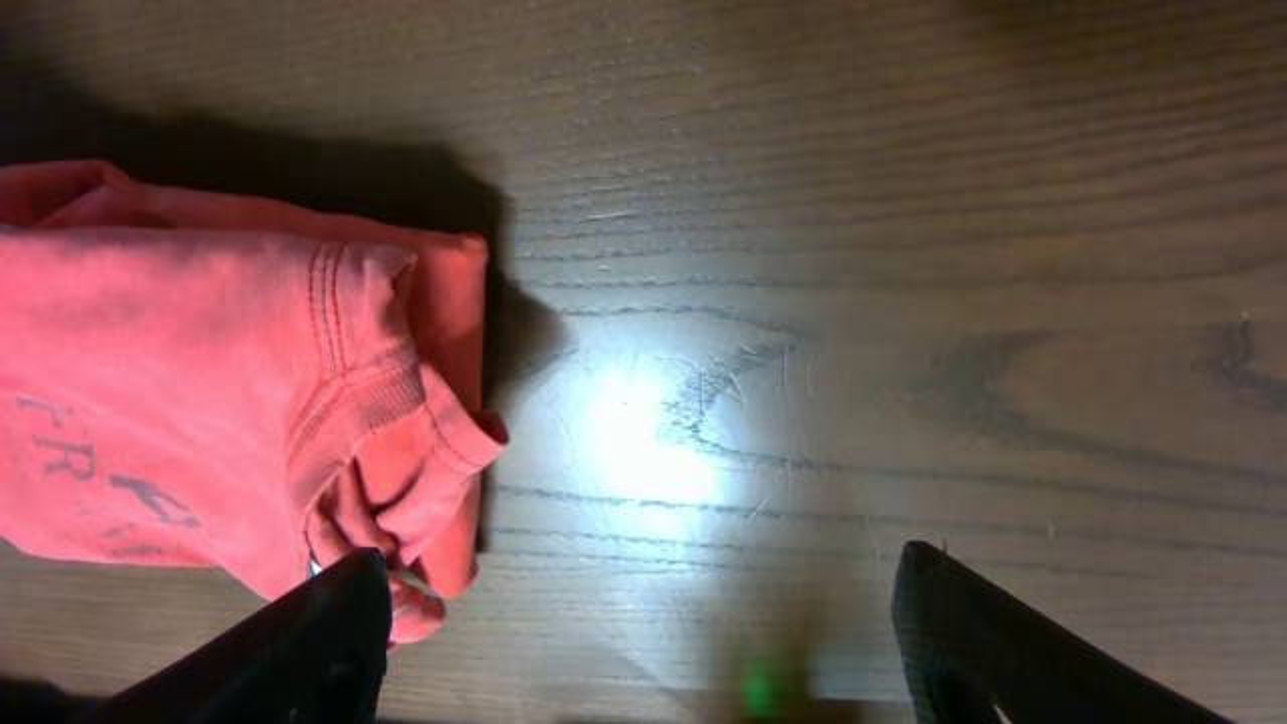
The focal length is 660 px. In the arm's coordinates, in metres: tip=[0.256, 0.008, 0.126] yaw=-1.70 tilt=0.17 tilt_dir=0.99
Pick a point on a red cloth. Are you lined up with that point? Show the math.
Red cloth: at (244, 433)
Where the gripper would land: (702, 321)
Gap right in the image ≈ -0.142 m
Gap up in the image ≈ -0.031 m
Image right, in the arm's axes = (cos(yaw), sin(yaw)) = (cos(-1.70), sin(-1.70)) = (-0.129, -0.992)
Image up, in the arm's axes = (-sin(yaw), cos(yaw)) = (0.992, -0.129)
Move = gap right × image right + gap up × image up = -0.142 × (-0.129, -0.992) + (-0.031) × (0.992, -0.129) = (-0.012, 0.145) m
Goal = tip + move = (0.256, 0.008) + (-0.012, 0.145) = (0.244, 0.153) m
Distance to move = √((-0.012)² + 0.145²) = 0.145 m
Lined up (within 0.02 m)? 0.145 ≥ 0.02, so no
